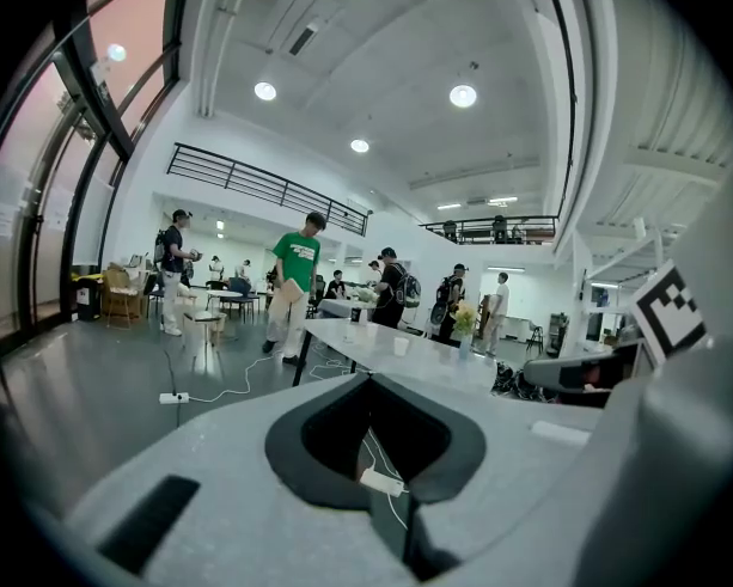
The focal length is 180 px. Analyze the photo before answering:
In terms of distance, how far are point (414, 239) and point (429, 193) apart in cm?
396.6

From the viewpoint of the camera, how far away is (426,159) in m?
5.36

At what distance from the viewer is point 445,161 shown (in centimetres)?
525.0

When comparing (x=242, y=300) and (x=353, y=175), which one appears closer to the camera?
(x=242, y=300)

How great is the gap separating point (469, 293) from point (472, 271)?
0.52m

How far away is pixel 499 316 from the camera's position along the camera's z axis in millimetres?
3186

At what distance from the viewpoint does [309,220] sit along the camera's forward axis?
6.373 feet

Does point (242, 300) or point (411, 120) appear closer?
point (242, 300)

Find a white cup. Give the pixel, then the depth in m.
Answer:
(401, 346), 0.855 m

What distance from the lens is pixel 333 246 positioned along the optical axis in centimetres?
600.1

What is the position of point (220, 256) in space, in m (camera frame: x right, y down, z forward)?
(-4.519, -1.101, 4.684)

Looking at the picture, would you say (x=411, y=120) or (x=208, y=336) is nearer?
(x=208, y=336)

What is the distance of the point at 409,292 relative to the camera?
2154 mm

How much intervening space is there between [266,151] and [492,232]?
704.9cm

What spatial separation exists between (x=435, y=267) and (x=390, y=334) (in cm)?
358.1

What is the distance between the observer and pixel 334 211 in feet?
17.76

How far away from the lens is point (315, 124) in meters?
4.03

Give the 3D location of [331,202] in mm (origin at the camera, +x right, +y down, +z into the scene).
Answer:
(-1111, -2874, 5299)
